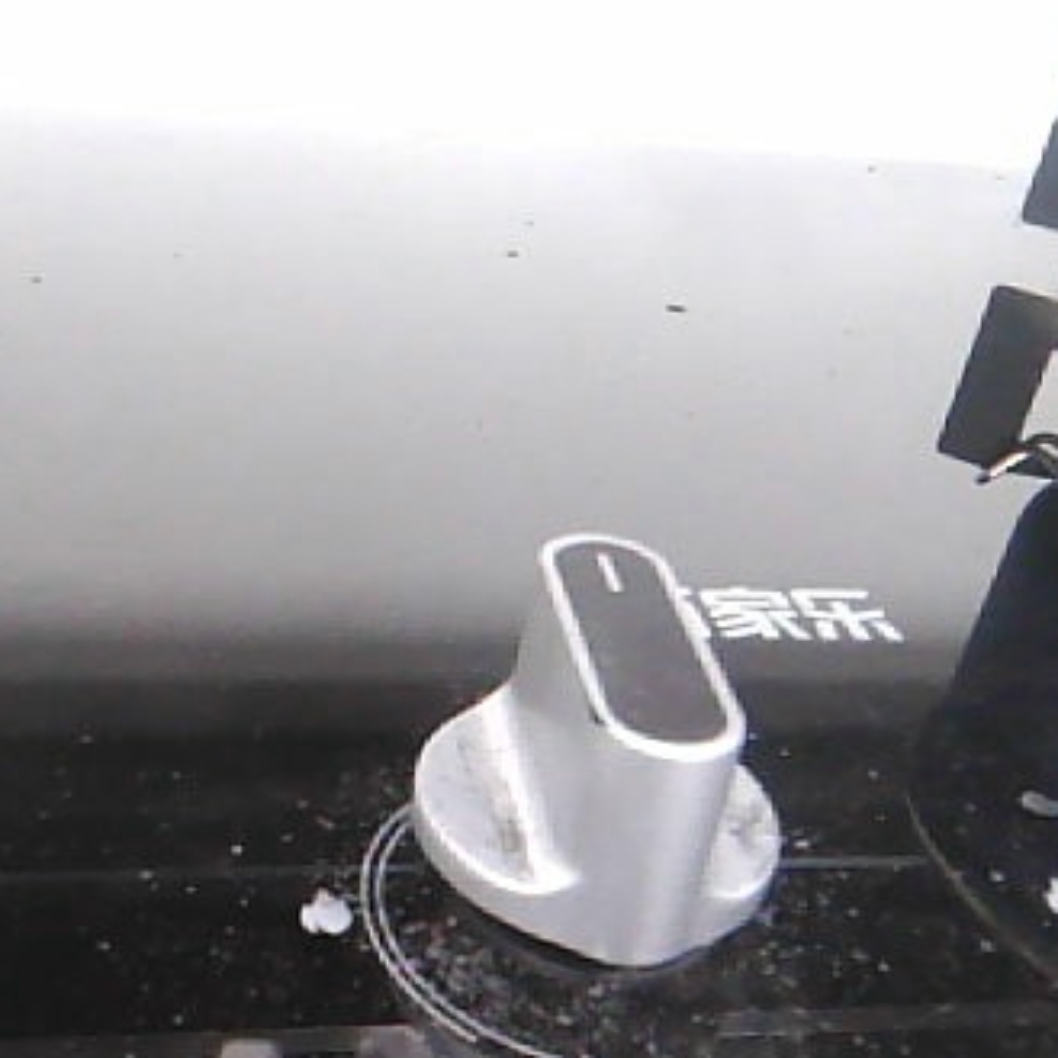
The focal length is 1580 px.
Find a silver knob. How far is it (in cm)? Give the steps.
Position in the image: (590, 805)
Edges: (529, 930), (704, 637)
Span in pixels = sqrt((704 - 529)^2 + (930 - 637)^2) = 341 px
Real span ≈ 3.7 cm
Depth = focal length * real span / span in pixels = 1580 * 3.7 / 341 = 17.1 cm
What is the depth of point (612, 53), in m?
0.575
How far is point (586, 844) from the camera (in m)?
0.168
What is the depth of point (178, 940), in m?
0.185
